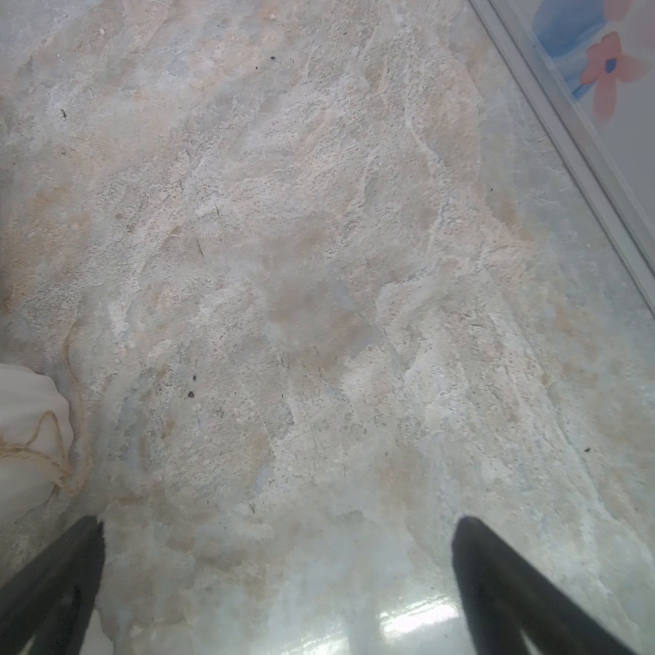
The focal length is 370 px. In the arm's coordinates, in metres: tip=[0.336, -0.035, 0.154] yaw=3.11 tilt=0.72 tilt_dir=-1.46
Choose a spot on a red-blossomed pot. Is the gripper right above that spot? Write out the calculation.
Red-blossomed pot: pixel (9, 394)
Where the gripper would land: (314, 471)
Gap right in the picture ≈ -0.175 m
Gap up in the picture ≈ 0.041 m
Picture right, in the arm's axes = (cos(yaw), sin(yaw)) = (cos(3.11), sin(3.11)) = (-1.000, 0.032)
Picture up, in the arm's axes = (-sin(yaw), cos(yaw)) = (-0.032, -1.000)
Move = gap right × picture right + gap up × picture up = -0.175 × (-1.000, 0.032) + 0.041 × (-0.032, -1.000) = (0.174, -0.047) m
Goal = tip + move = (0.336, -0.035) + (0.174, -0.047) = (0.510, -0.082) m
Length of the move = √(0.174² + (-0.047)²) = 0.180 m
Lined up (within 0.02 m)? 0.180 ≥ 0.02, so no
